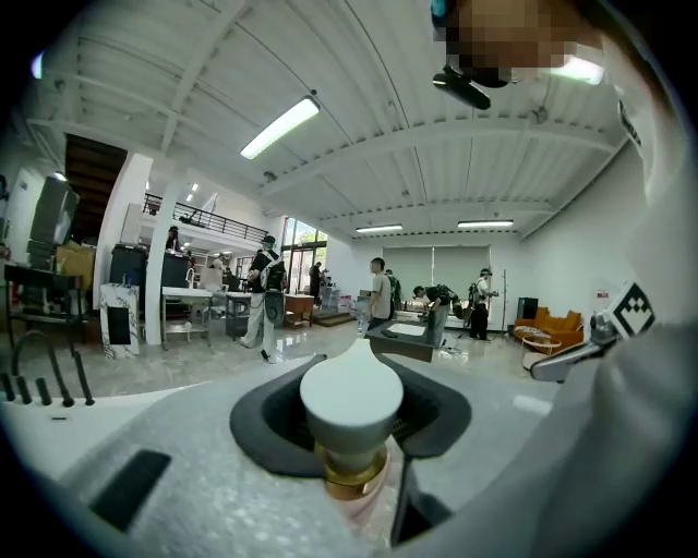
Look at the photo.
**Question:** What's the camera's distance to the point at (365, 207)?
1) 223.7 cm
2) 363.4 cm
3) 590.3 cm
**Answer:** 2)

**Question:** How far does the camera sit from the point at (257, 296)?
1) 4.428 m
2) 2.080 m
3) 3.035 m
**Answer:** 2)

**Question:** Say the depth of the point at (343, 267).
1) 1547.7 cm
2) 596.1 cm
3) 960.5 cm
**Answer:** 2)

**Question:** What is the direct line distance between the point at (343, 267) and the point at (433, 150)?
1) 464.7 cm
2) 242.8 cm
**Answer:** 1)

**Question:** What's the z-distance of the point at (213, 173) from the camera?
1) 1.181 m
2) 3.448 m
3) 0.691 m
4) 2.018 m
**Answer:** 4)

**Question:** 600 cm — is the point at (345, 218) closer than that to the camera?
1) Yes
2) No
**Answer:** 1)

